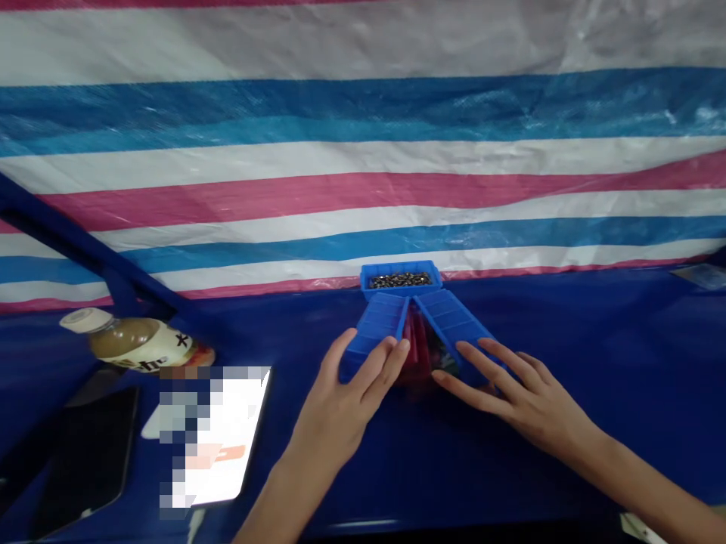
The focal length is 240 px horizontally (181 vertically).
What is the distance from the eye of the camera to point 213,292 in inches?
19.96

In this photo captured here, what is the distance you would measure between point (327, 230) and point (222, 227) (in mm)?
164

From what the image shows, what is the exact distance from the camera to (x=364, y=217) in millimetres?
419

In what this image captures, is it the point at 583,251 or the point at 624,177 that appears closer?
the point at 624,177

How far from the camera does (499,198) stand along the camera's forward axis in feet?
1.20

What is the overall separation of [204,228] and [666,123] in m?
0.65

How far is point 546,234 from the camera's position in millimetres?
440

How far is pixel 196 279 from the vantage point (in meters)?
0.50

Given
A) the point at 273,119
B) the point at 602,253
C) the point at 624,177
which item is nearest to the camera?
the point at 273,119

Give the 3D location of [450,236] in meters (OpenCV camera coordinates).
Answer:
(0.180, -0.095, 0.469)

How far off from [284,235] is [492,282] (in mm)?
435

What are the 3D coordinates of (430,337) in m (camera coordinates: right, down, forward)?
(0.087, 0.110, 0.293)

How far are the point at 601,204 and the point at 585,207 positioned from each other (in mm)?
23

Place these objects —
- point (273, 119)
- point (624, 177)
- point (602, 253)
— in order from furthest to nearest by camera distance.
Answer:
point (602, 253)
point (624, 177)
point (273, 119)

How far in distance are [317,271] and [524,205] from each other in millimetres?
430

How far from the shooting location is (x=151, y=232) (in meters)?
0.41

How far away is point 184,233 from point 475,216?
0.50m

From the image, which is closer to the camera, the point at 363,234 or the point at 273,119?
the point at 273,119

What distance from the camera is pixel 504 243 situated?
1.523ft

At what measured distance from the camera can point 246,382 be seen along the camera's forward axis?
1.600 feet

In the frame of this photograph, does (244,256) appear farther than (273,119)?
Yes

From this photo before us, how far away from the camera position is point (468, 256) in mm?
476

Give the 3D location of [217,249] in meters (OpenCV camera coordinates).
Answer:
(-0.256, -0.054, 0.452)
